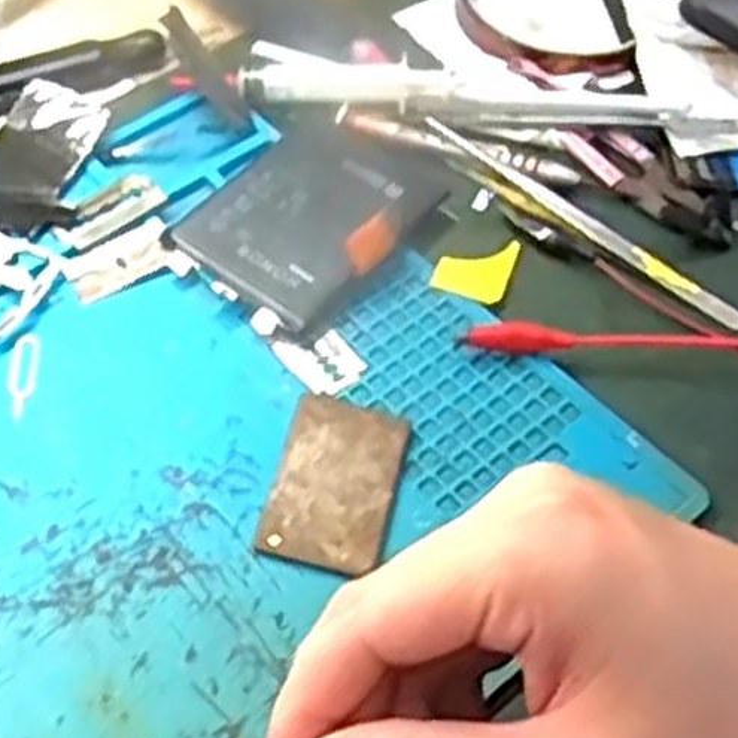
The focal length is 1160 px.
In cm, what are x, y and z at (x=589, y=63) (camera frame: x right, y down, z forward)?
(8.7, -12.3, 49.5)

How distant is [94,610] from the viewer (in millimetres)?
326

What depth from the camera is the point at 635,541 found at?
23.7 centimetres

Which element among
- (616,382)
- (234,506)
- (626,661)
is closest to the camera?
(626,661)

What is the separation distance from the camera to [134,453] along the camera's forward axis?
36.1 cm

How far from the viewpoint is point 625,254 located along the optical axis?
434 millimetres

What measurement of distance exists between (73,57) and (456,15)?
0.163 meters

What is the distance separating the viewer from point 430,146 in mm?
454

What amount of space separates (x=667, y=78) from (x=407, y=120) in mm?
106

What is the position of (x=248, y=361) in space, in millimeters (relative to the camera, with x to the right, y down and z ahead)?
(-41, -2, 387)

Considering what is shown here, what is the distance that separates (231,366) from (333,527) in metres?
0.070

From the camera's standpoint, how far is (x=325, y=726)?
246 millimetres

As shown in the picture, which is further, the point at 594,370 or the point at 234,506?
the point at 594,370

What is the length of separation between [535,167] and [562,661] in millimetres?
255

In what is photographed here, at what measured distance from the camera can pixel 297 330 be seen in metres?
0.394

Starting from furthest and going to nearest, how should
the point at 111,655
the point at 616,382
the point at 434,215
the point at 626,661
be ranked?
the point at 434,215 > the point at 616,382 > the point at 111,655 > the point at 626,661

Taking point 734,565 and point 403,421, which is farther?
point 403,421

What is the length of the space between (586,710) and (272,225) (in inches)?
9.09

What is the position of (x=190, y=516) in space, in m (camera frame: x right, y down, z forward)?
(-0.055, 0.045, 0.349)

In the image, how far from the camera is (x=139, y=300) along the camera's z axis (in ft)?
1.310

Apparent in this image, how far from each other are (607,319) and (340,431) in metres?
0.110

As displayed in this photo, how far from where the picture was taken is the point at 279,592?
0.337 meters

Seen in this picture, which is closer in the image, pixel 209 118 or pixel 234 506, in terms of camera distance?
pixel 234 506
